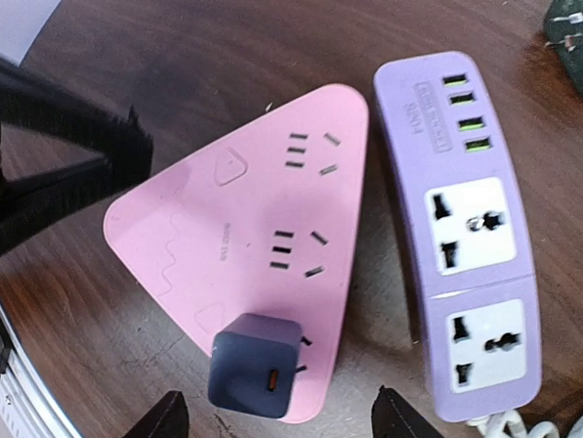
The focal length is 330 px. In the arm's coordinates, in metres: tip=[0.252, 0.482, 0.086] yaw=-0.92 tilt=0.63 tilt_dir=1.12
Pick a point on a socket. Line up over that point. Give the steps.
Socket: pixel (245, 229)
Spot straight below the gripper: (284, 405)
Gap right in the picture ≈ -0.023 m
Gap up in the picture ≈ 0.062 m
Picture right, in the arm's axes = (cos(yaw), sin(yaw)) = (cos(-0.92), sin(-0.92)) = (0.606, -0.796)
Picture up, in the arm's axes = (-sin(yaw), cos(yaw)) = (0.796, 0.606)
Move = gap right × picture right + gap up × picture up = -0.023 × (0.606, -0.796) + 0.062 × (0.796, 0.606) = (0.035, 0.056) m
Target = tip + move = (0.252, 0.482) + (0.035, 0.056) = (0.287, 0.538) m
Length of the move = √(0.035² + 0.056²) = 0.066 m
Already lined up (within 0.02 m)? 0.066 ≥ 0.02, so no
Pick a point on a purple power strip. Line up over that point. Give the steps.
Purple power strip: pixel (451, 163)
Spot straight below the gripper: (284, 405)
Gap right in the picture ≈ 0.063 m
Gap up in the picture ≈ 0.084 m
Picture right, in the arm's axes = (cos(yaw), sin(yaw)) = (cos(-0.92), sin(-0.92)) = (0.606, -0.796)
Picture up, in the arm's axes = (-sin(yaw), cos(yaw)) = (0.796, 0.606)
Move = gap right × picture right + gap up × picture up = 0.063 × (0.606, -0.796) + 0.084 × (0.796, 0.606) = (0.105, 0.001) m
Target = tip + move = (0.252, 0.482) + (0.105, 0.001) = (0.357, 0.483) m
Length of the move = √(0.105² + 0.001²) = 0.105 m
Already lined up (within 0.02 m)? 0.105 ≥ 0.02, so no
